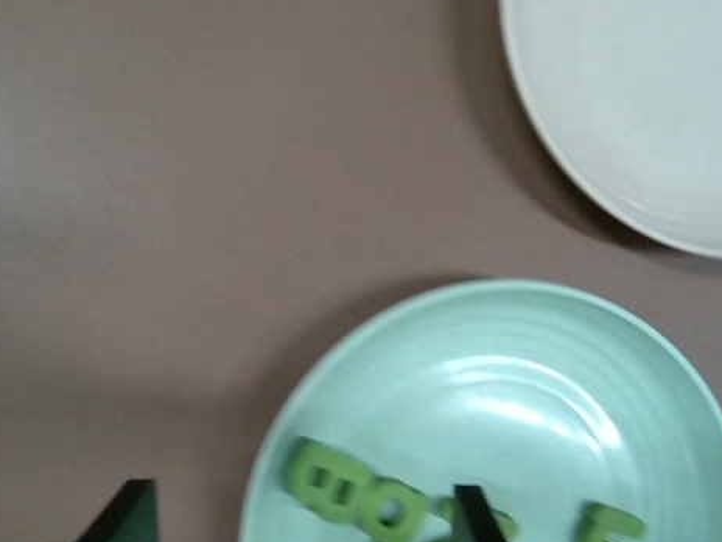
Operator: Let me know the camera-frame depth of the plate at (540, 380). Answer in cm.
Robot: Around 24.7cm.
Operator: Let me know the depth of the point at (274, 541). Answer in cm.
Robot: Around 21.8cm.
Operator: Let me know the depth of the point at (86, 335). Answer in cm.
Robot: Around 22.6cm.
